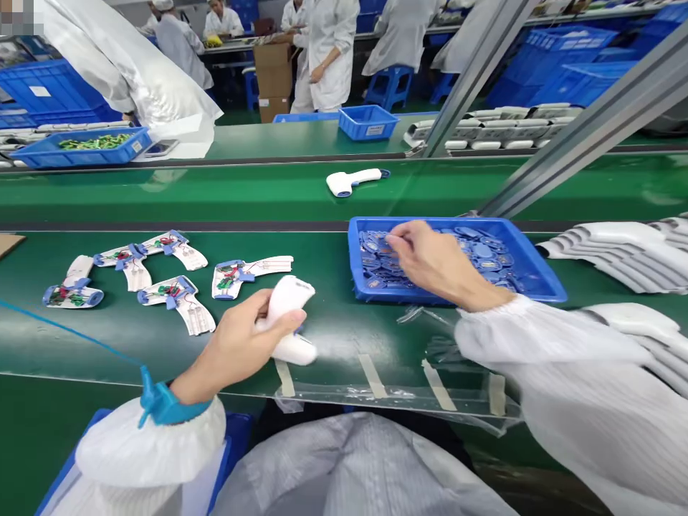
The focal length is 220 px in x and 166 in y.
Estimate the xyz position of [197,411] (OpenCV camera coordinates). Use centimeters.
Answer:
(-12.4, 17.7, 16.9)

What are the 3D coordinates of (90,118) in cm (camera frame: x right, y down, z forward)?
(-178.0, -134.2, 114.8)

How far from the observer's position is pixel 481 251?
0.410m

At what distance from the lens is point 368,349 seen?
1.099 ft

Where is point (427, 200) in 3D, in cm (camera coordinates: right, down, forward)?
(26.2, -25.2, 83.5)

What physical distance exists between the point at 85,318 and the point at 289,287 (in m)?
0.381

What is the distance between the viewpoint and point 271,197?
1.127m

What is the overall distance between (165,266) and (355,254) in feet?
1.155

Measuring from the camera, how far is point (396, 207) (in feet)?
2.890

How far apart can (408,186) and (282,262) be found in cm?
58.7

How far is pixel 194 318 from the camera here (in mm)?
303

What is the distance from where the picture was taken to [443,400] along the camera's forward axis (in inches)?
12.30

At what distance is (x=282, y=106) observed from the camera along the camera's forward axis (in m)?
2.235

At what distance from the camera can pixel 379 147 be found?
2.638 ft

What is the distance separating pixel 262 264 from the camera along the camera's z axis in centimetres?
37.7
